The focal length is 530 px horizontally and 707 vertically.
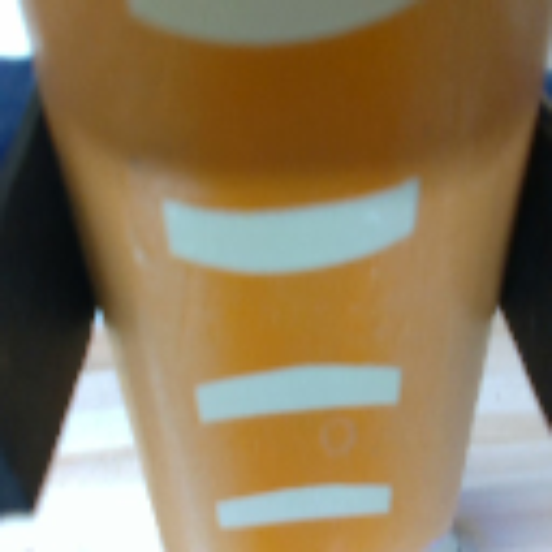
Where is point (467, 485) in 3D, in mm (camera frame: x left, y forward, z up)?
(-187, 526, -154)

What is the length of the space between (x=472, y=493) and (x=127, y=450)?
33.6cm

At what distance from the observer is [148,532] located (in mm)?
555

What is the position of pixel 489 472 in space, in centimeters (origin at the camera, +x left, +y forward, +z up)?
(-20.4, 51.6, -14.2)

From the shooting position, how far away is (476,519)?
55.8 centimetres

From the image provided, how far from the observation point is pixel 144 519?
544mm

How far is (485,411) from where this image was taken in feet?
1.540

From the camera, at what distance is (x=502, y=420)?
0.476m

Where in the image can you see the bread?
(291, 282)

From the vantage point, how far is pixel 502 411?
469 mm

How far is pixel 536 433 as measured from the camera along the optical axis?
487 millimetres

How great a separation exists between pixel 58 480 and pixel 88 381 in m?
0.118

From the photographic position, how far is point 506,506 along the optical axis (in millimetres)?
546
